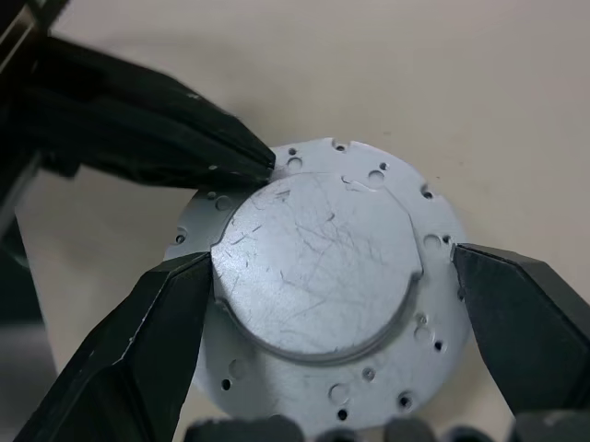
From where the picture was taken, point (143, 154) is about 9.7 centimetres away.
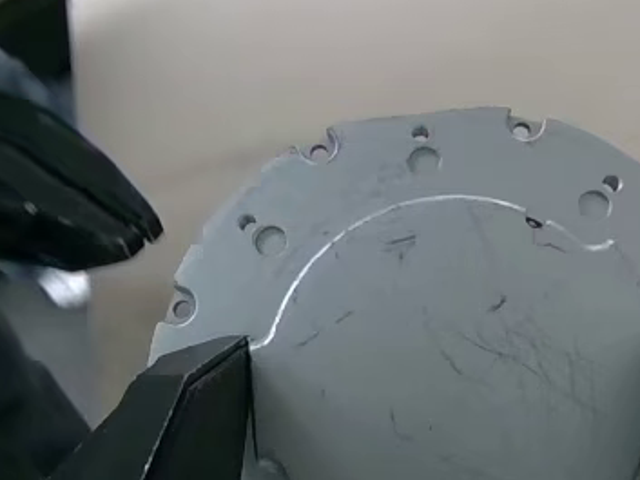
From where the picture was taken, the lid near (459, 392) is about 9.4 centimetres away.
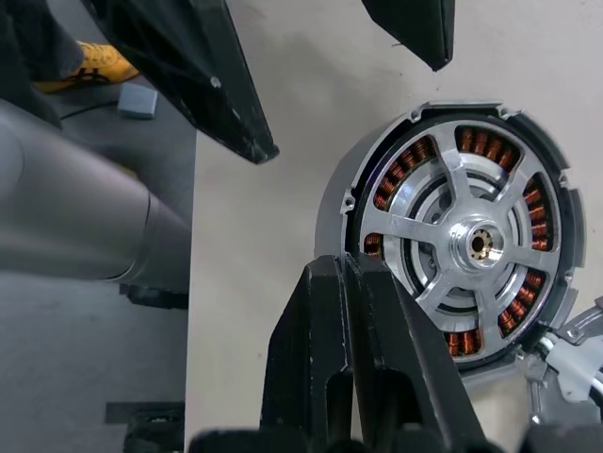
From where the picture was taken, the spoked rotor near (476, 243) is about 12.0 centimetres away.
